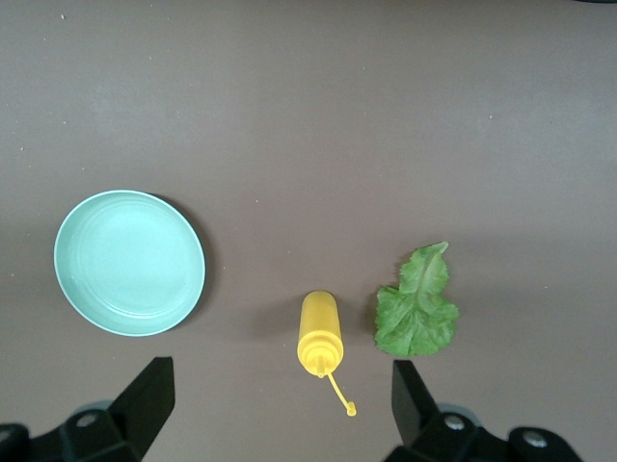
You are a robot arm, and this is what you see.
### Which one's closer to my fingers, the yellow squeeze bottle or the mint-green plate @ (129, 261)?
The yellow squeeze bottle.

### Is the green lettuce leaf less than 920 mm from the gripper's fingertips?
Yes.

